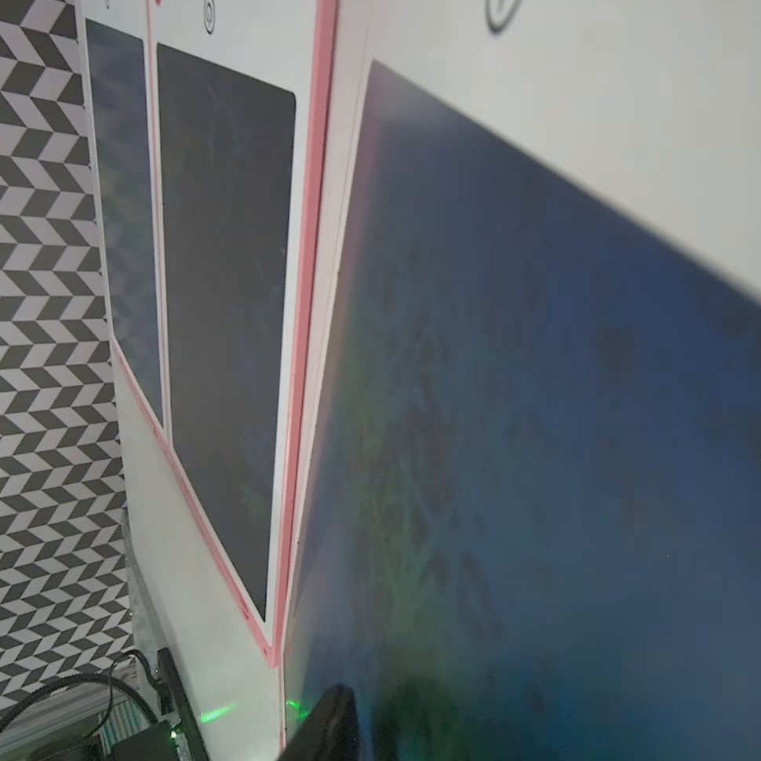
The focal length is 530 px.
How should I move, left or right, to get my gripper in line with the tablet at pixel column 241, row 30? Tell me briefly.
Hmm, left.
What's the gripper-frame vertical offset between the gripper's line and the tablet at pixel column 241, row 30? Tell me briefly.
A correction of 111mm up.
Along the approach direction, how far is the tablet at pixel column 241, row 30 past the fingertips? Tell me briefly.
131mm more.
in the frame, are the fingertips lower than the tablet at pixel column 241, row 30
Yes.
